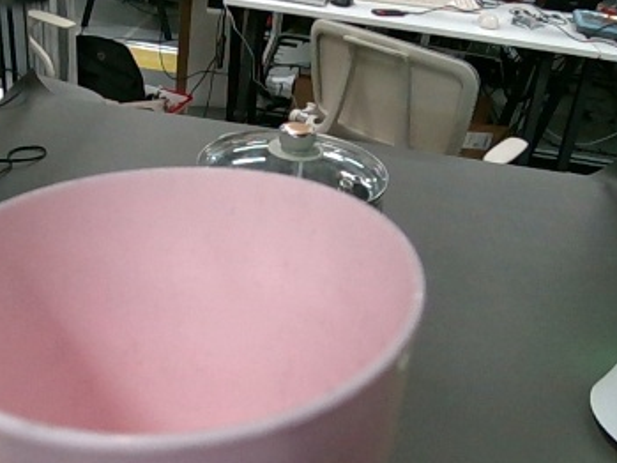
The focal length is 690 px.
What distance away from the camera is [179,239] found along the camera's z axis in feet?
0.440

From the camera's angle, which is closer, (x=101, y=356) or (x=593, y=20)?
(x=101, y=356)

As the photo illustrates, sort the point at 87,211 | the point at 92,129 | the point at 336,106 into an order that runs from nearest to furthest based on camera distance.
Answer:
the point at 87,211 < the point at 92,129 < the point at 336,106

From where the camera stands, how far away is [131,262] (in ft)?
0.436

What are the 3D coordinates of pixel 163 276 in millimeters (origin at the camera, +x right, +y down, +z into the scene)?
(-29, 9, 136)

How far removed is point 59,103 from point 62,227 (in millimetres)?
1248

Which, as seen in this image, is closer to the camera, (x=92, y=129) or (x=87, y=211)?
(x=87, y=211)

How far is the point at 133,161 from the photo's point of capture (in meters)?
1.113

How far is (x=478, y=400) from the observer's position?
2.491ft

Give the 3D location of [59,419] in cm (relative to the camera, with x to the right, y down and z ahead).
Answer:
(-4.9, 3.7, 12.9)

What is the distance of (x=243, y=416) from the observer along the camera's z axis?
148mm

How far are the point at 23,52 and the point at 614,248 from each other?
1079 mm

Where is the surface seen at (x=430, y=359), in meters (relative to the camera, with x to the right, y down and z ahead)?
(0.140, 0.150, 0.806)

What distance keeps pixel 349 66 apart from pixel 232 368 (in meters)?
1.540

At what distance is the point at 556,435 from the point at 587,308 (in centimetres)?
26.9

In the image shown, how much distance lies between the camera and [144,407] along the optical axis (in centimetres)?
14.6

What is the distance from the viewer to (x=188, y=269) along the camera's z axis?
137 millimetres

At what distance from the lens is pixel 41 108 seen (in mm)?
1235

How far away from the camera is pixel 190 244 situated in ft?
0.442

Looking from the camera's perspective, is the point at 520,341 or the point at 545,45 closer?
the point at 520,341

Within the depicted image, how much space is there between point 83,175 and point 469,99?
0.851 m

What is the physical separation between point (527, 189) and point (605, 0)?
1.707 meters

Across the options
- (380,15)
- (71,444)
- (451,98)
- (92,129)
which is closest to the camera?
(71,444)
